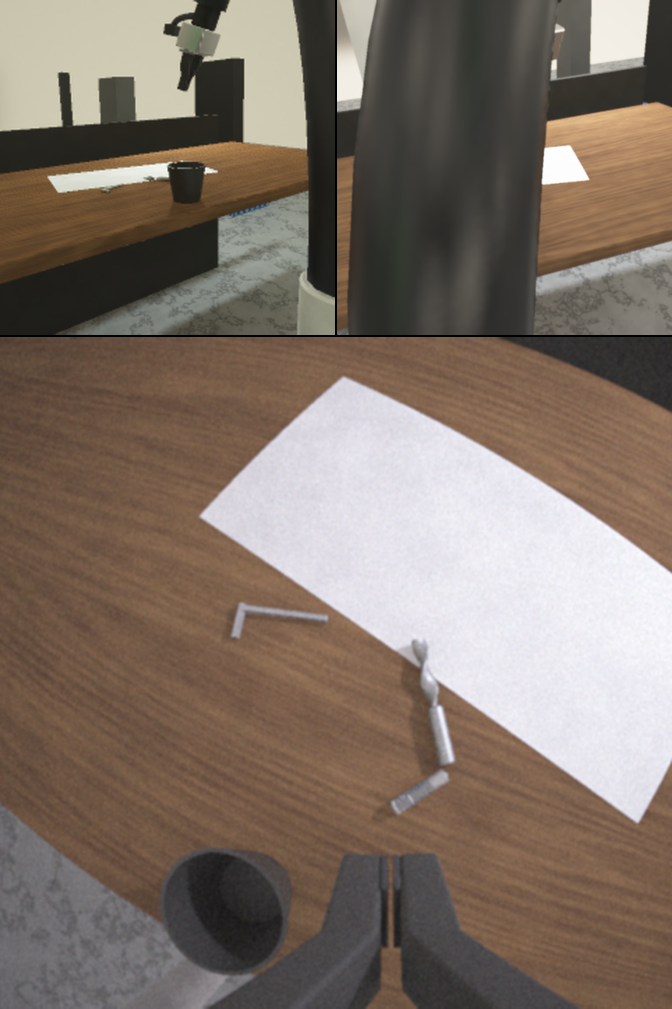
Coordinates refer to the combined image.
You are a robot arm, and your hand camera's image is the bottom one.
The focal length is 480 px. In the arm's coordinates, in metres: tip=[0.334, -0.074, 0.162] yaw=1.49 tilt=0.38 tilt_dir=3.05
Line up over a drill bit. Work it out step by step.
Drill bit: at (436, 708)
Where the gripper would land: (389, 818)
Offset right in the picture ≈ 0.034 m
Offset up in the picture ≈ 0.077 m
Picture right, in the arm's axes = (cos(yaw), sin(yaw)) = (cos(1.49), sin(1.49)) = (0.081, 0.997)
Picture up, in the arm's axes = (-sin(yaw), cos(yaw)) = (-0.997, 0.081)
Move = offset right × picture right + offset up × picture up = 0.034 × (0.081, 0.997) + 0.077 × (-0.997, 0.081) = (-0.074, 0.040) m
Goal = tip + move = (0.334, -0.074) + (-0.074, 0.040) = (0.260, -0.034) m
Distance to move = √((-0.074)² + 0.040²) = 0.084 m
Already lined up (within 0.02 m)? 0.084 ≥ 0.02, so no
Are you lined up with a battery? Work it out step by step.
Battery: at (419, 791)
Where the gripper would land: (389, 818)
Offset right in the picture ≈ 0.020 m
Offset up in the picture ≈ 0.020 m
Picture right, in the arm's axes = (cos(yaw), sin(yaw)) = (cos(1.49), sin(1.49)) = (0.081, 0.997)
Picture up, in the arm's axes = (-sin(yaw), cos(yaw)) = (-0.997, 0.081)
Move = offset right × picture right + offset up × picture up = 0.020 × (0.081, 0.997) + 0.020 × (-0.997, 0.081) = (-0.018, 0.022) m
Goal = tip + move = (0.334, -0.074) + (-0.018, 0.022) = (0.316, -0.052) m
Distance to move = √((-0.018)² + 0.022²) = 0.028 m
Lined up (within 0.02 m)? 0.028 ≥ 0.02, so no
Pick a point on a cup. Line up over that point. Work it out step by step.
Cup: at (227, 908)
Where the gripper would land: (389, 818)
Offset right in the picture ≈ -0.120 m
Offset up in the picture ≈ -0.071 m
Picture right, in the arm's axes = (cos(yaw), sin(yaw)) = (cos(1.49), sin(1.49)) = (0.081, 0.997)
Picture up, in the arm's axes = (-sin(yaw), cos(yaw)) = (-0.997, 0.081)
Move = offset right × picture right + offset up × picture up = -0.120 × (0.081, 0.997) + (-0.071) × (-0.997, 0.081) = (0.061, -0.125) m
Goal = tip + move = (0.334, -0.074) + (0.061, -0.125) = (0.395, -0.199) m
Distance to move = √(0.061² + (-0.125)²) = 0.139 m
Already lined up (within 0.02 m)? 0.139 ≥ 0.02, so no
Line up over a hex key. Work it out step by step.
Hex key: at (272, 613)
Where the gripper would land: (389, 818)
Offset right in the picture ≈ -0.088 m
Offset up in the picture ≈ 0.152 m
Picture right, in the arm's axes = (cos(yaw), sin(yaw)) = (cos(1.49), sin(1.49)) = (0.081, 0.997)
Picture up, in the arm's axes = (-sin(yaw), cos(yaw)) = (-0.997, 0.081)
Move = offset right × picture right + offset up × picture up = -0.088 × (0.081, 0.997) + 0.152 × (-0.997, 0.081) = (-0.159, -0.075) m
Goal = tip + move = (0.334, -0.074) + (-0.159, -0.075) = (0.175, -0.149) m
Distance to move = √((-0.159)² + (-0.075)²) = 0.176 m
Already lined up (within 0.02 m)? 0.176 ≥ 0.02, so no
